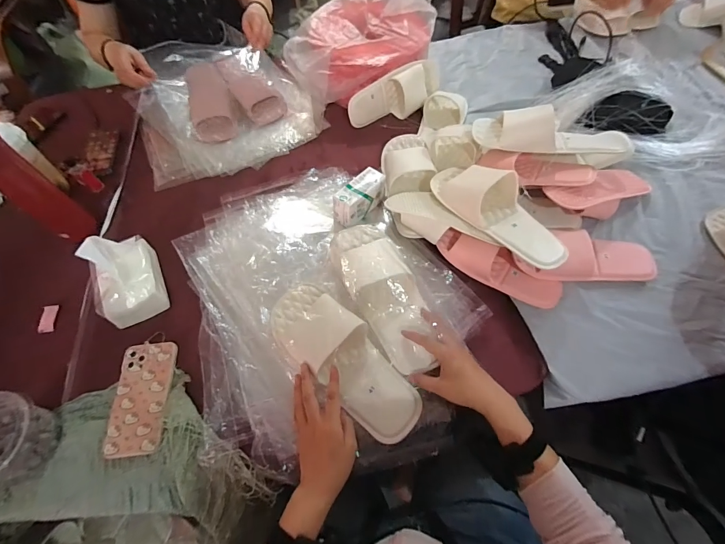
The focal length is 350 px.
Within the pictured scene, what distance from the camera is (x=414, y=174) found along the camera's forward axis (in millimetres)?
713

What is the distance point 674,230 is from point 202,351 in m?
0.829

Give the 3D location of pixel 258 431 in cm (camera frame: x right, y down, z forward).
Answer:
(-14.6, 22.3, 49.0)

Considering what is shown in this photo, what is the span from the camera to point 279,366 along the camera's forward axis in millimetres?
524

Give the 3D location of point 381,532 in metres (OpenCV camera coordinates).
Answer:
(0.025, 0.351, 0.471)

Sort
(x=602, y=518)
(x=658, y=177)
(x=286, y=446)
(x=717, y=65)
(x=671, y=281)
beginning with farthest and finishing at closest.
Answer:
1. (x=717, y=65)
2. (x=658, y=177)
3. (x=671, y=281)
4. (x=286, y=446)
5. (x=602, y=518)

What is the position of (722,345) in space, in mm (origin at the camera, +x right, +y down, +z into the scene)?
(540, 109, 523)

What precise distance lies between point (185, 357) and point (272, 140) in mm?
488

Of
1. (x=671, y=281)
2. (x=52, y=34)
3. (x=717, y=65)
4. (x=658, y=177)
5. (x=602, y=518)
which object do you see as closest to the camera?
(x=602, y=518)

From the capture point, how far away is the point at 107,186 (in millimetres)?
752

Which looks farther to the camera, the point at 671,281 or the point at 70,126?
the point at 70,126

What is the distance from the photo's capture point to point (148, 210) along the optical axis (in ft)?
2.294

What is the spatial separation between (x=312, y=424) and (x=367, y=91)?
0.673 m

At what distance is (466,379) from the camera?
46.4cm

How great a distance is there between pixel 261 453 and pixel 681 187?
2.830 feet

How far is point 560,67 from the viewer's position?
33.30 inches

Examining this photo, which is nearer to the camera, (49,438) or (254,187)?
(49,438)

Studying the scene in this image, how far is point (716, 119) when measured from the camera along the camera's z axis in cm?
70.7

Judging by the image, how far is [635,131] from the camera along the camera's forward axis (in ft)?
2.268

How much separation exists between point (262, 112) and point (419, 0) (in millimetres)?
426

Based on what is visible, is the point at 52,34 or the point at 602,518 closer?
the point at 602,518

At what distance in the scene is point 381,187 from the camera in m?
0.660

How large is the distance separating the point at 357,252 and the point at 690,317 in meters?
0.524
